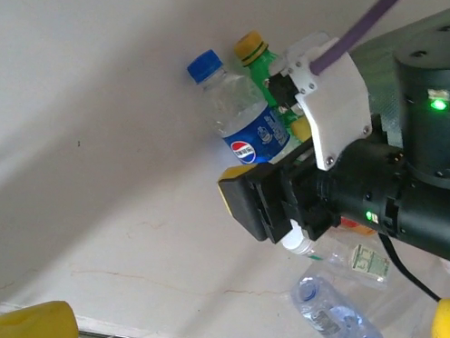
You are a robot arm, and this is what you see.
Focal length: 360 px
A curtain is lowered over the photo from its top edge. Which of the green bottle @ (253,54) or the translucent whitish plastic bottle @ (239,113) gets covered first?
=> the green bottle
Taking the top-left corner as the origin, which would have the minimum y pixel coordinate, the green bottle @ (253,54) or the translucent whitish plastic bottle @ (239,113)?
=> the green bottle
